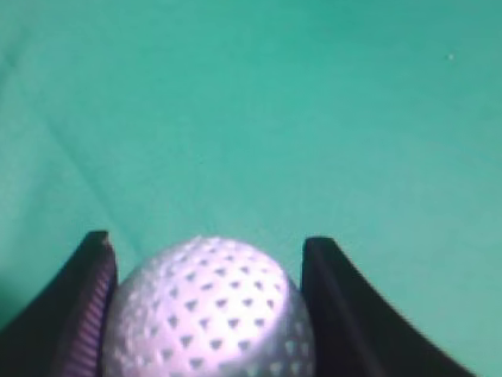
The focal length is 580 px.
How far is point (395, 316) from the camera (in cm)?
8.6
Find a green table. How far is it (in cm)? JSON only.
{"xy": [305, 55], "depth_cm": 32.5}
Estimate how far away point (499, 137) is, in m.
0.277
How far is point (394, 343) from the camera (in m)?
0.078
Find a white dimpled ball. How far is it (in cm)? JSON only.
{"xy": [209, 322], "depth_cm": 9.2}
